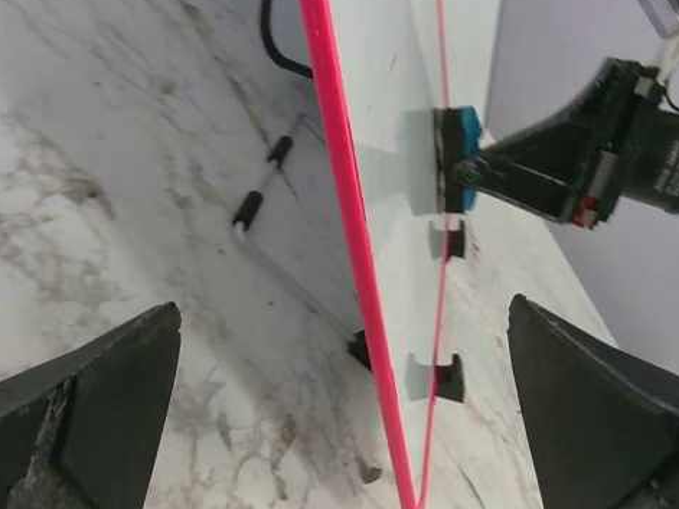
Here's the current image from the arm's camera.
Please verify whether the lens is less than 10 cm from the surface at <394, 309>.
Nope.
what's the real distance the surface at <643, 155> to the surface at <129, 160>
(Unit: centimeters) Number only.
27.8
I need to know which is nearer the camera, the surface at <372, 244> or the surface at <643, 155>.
surface at <372, 244>
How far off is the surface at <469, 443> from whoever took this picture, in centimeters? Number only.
38.4
